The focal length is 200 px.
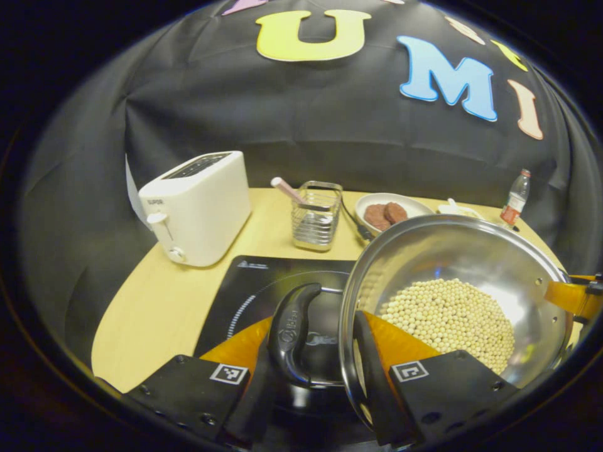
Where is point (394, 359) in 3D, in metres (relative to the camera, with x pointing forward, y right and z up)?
(0.069, 0.044, -0.074)

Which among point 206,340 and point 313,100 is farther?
point 313,100

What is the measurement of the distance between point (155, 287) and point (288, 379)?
0.343 meters

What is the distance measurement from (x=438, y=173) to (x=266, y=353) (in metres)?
0.633

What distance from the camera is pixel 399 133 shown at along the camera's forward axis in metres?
0.441

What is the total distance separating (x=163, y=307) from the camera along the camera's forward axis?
25.3 centimetres

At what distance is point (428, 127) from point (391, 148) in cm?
13.9

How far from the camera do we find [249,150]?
0.522 m

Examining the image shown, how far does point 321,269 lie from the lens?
0.878ft

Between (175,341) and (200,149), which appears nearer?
(175,341)

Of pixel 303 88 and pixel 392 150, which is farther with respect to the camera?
pixel 392 150

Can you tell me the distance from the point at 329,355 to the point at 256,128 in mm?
572

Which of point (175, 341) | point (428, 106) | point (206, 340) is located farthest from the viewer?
point (428, 106)

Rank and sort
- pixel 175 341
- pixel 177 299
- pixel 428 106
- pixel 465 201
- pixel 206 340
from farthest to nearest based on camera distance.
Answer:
pixel 465 201 → pixel 428 106 → pixel 177 299 → pixel 175 341 → pixel 206 340

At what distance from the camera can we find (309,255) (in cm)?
36.7

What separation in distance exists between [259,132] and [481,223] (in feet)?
1.779

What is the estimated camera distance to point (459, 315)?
0.149m

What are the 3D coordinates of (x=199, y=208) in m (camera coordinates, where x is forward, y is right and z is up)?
(0.272, -0.153, 0.031)

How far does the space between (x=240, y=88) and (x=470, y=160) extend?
723mm

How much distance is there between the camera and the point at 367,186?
552mm

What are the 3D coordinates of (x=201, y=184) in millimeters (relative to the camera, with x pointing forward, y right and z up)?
(269, -150, 71)

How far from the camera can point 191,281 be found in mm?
306

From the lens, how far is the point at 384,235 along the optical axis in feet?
0.575
